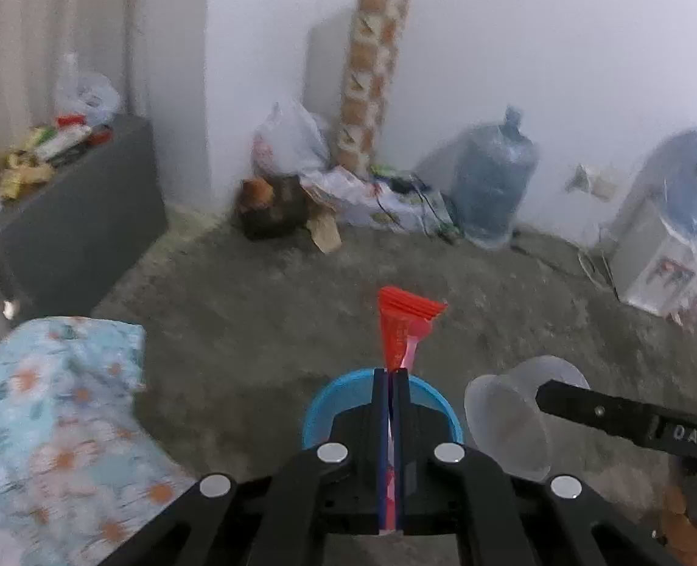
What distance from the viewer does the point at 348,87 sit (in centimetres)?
111.2

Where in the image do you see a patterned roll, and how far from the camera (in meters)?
(369, 84), 1.078 meters

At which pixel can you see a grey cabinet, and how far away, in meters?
[80,218], 0.744 meters

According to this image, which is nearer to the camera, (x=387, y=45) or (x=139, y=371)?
(x=139, y=371)

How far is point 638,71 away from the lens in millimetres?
826

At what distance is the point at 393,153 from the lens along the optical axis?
1.408 metres

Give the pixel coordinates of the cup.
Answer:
(506,425)

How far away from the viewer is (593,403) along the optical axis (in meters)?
0.146

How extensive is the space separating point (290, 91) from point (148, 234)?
0.732m

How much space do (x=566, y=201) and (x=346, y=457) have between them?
1.491m

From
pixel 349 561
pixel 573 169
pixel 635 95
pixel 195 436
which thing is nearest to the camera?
pixel 349 561

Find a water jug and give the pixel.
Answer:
(490,188)

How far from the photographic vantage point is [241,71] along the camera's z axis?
0.986 meters

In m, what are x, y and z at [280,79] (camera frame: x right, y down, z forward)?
(-0.259, -0.725, 1.189)

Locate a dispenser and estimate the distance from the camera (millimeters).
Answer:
(670, 255), 938 millimeters

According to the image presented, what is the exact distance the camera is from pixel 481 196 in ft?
3.840

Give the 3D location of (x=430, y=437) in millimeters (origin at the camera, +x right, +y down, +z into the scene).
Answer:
(20, 39, 88)

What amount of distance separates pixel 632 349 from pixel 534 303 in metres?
0.407

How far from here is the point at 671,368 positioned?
3.041 feet

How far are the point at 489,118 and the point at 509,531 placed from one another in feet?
4.492

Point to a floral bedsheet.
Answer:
(25, 437)

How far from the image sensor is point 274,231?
1132 mm

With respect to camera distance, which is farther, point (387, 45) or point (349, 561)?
point (387, 45)
